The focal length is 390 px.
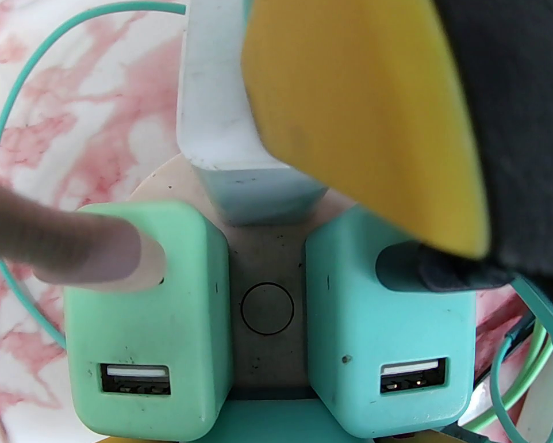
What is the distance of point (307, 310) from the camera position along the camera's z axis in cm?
9.5

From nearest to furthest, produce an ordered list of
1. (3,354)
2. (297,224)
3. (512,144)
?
(512,144) → (297,224) → (3,354)

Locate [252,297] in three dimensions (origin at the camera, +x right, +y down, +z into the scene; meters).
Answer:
(-0.006, 0.019, 0.099)

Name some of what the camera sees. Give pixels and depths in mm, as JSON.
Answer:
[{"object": "teal plug", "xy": [274, 434], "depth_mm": 65}, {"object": "socket", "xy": [266, 256], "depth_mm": 100}]

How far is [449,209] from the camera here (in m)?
0.025

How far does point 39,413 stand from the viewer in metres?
0.120

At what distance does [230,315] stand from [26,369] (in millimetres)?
98

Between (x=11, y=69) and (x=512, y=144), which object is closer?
(x=512, y=144)

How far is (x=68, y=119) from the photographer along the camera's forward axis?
0.440 feet

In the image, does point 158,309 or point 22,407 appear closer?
point 158,309

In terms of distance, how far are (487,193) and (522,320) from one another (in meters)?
0.153

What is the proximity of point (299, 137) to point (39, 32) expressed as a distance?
16.8 cm

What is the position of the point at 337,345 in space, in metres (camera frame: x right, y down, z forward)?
(0.010, 0.020, 0.060)

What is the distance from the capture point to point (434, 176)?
0.025 meters

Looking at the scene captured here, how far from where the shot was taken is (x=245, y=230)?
10.1 centimetres

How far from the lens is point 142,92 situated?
13.7cm

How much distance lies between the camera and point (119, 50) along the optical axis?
0.456 ft

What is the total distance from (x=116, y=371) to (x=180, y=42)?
13.0 cm
